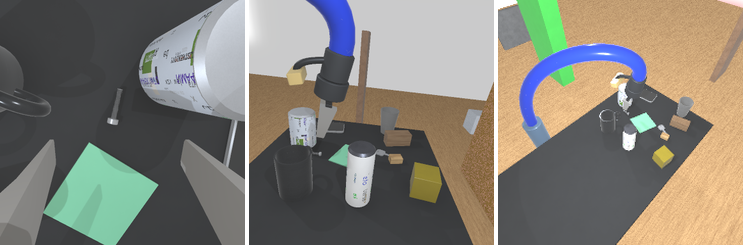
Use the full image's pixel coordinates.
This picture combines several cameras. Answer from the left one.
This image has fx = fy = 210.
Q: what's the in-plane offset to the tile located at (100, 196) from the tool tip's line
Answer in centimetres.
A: Needs 0.9 centimeters to the left and 10.2 centimeters down to point at the tile located at (100, 196).
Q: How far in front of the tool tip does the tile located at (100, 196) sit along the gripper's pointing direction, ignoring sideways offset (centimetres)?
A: 7.1 centimeters forward.
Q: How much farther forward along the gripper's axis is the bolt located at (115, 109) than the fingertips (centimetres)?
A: 9.0 centimeters or so.
